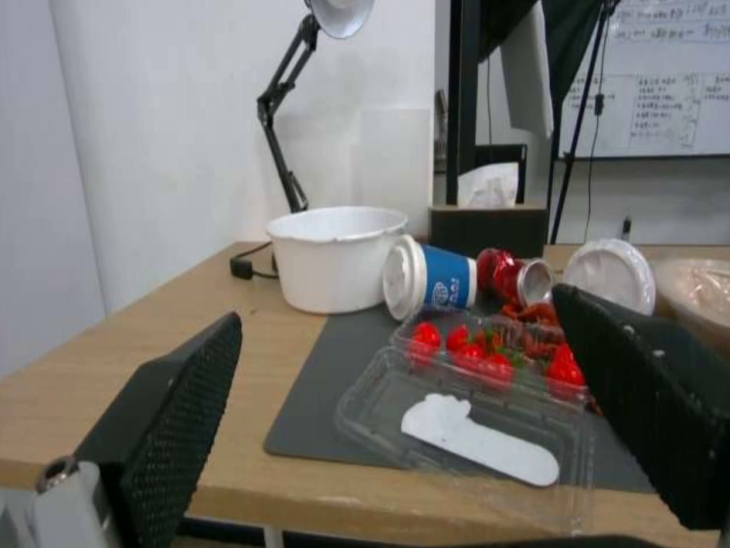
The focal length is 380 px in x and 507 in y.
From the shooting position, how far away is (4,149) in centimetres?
77.4

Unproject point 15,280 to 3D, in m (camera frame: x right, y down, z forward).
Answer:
(-0.740, 0.011, 0.793)

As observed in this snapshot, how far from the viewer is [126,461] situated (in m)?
0.067

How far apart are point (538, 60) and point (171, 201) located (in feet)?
3.667

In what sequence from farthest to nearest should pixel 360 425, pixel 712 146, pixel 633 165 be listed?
pixel 633 165, pixel 712 146, pixel 360 425

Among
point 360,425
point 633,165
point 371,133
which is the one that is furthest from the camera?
point 633,165

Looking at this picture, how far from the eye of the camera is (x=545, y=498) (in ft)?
0.849

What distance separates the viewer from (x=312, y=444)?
12.25 inches

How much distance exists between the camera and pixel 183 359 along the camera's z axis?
0.293 ft

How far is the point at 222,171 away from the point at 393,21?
0.472 meters

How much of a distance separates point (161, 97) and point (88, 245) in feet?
1.160

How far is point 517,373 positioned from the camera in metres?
0.335

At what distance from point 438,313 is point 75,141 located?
0.997 metres

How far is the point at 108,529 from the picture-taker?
0.065 metres

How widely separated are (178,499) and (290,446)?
0.780 feet

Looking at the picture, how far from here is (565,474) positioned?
0.894ft

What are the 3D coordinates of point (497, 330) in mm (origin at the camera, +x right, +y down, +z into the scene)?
(146, 47, 415)

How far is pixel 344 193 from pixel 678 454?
0.827 meters

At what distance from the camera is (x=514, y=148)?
2631 millimetres

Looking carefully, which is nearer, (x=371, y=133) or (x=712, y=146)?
(x=371, y=133)

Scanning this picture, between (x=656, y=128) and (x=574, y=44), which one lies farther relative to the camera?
(x=656, y=128)

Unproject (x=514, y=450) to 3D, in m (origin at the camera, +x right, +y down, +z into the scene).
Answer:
(0.118, 0.103, 0.293)

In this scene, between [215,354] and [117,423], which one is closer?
[117,423]
